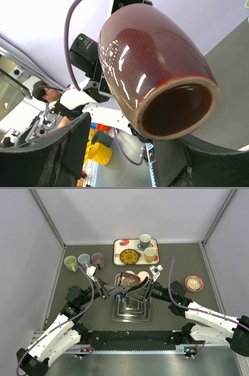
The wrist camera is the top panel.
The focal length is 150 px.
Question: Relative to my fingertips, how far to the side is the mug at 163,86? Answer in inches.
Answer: right 0.8

